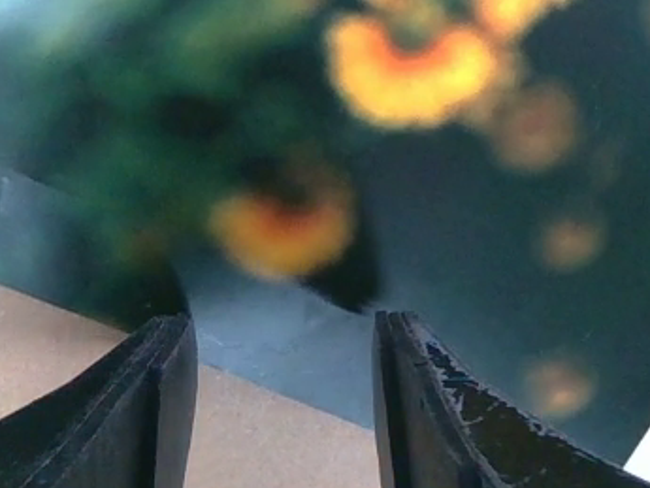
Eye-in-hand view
Q: Can you tell how far the spot at pixel (187, 230) is from the camera? Answer in centimeters. Use a full sentence.
A: Relative to the camera, the spot at pixel (187, 230) sits at a depth of 14.6 cm.
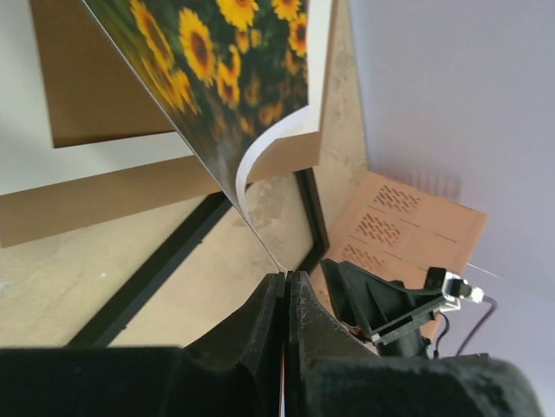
Q: Can you tell how far the spot at pixel (423, 234) is from the camera? Answer in centimeters. Use a full sentence.
A: Relative to the camera, the spot at pixel (423, 234) sits at a depth of 72.1 cm.
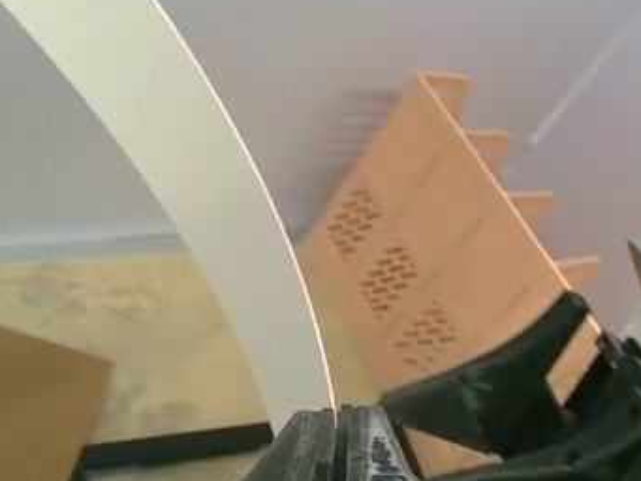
Q: Can you tell how far the spot at pixel (517, 104) is from the camera? Answer in centimeters. Use a full sentence.
A: Relative to the camera, the spot at pixel (517, 104) sits at a depth of 102.0 cm.
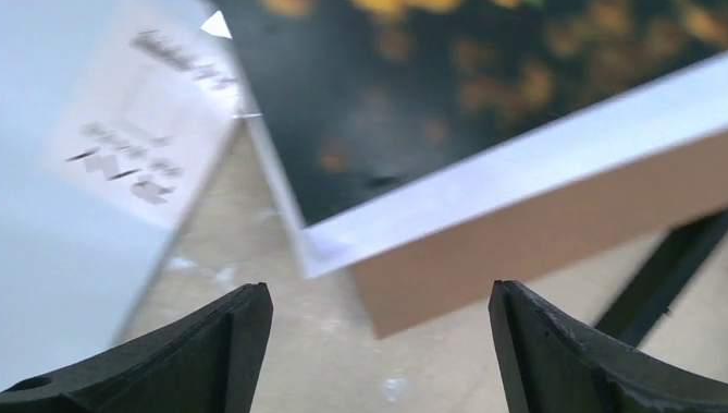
Q: Can you tell how far the spot at pixel (245, 216) is from the camera? Answer in centimeters. Use a full sentence.
A: Relative to the camera, the spot at pixel (245, 216) sits at a depth of 23.9 cm.
